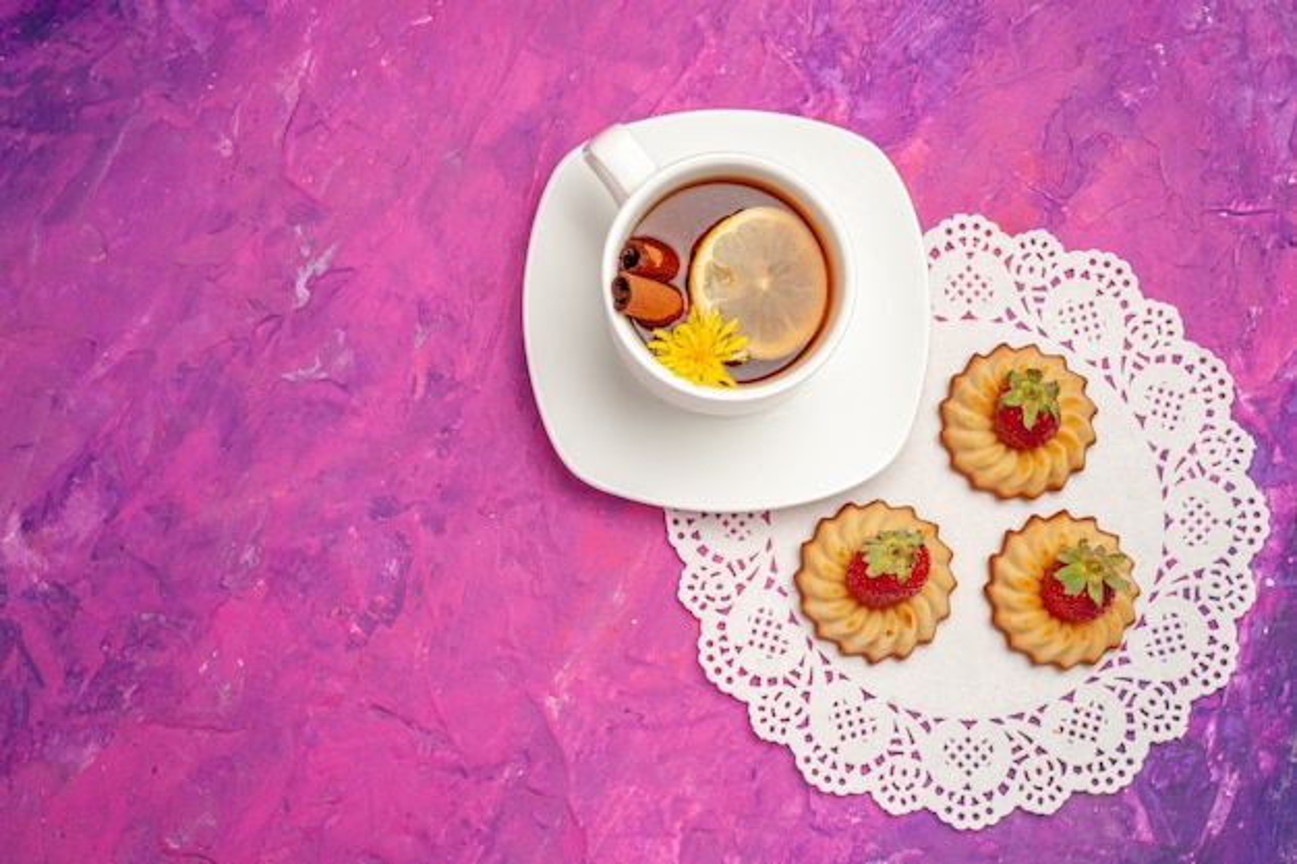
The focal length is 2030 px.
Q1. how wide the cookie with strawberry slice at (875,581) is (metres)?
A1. 0.058 m.

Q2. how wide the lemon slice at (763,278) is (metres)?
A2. 0.053 m.

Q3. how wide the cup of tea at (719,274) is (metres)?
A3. 0.089 m.

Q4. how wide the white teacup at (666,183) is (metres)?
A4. 0.085 m.

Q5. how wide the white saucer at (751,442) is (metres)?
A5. 0.146 m.

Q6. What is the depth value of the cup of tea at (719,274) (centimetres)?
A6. 71.3 cm.

